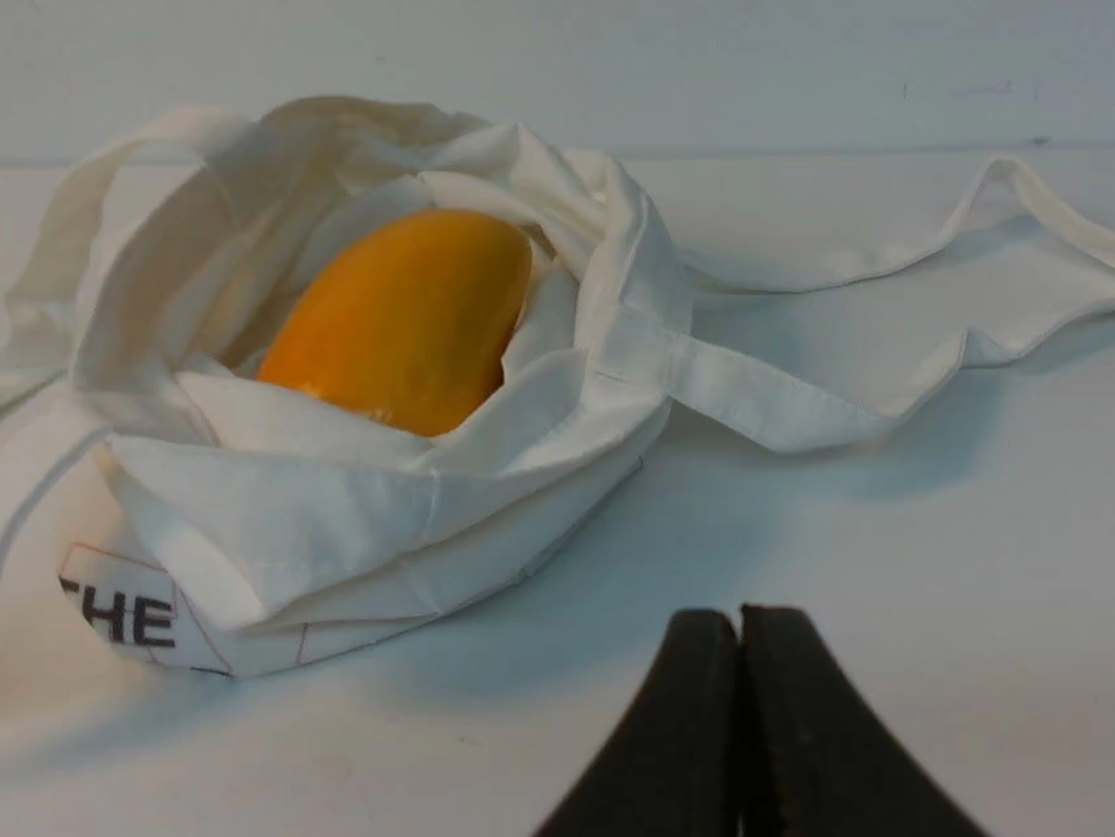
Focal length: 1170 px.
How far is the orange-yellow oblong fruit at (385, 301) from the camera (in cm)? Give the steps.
Physical size: about 5.9 cm
Opposite edges: (317, 277), (508, 345)
Size in pixels = sqrt((508 - 317)^2 + (345 - 277)^2) = 203 px
Depth = focal length * physical size / size in pixels = 1170 * 5.9 / 203 = 34.0 cm
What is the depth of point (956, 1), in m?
0.50
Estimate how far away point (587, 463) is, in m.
0.30
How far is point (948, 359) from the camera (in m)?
0.38
